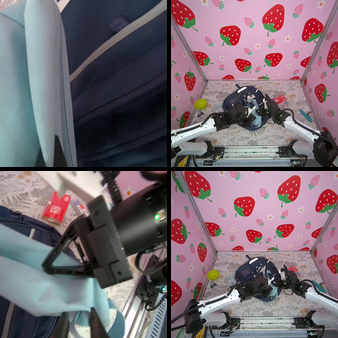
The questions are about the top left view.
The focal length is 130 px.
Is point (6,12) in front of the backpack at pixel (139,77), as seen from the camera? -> yes
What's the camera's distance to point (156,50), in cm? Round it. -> 13 cm
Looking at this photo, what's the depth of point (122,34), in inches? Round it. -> 5 in
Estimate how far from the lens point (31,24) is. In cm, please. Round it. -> 7 cm
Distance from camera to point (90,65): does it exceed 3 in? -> yes
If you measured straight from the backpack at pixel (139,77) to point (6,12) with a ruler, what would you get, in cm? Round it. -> 12 cm
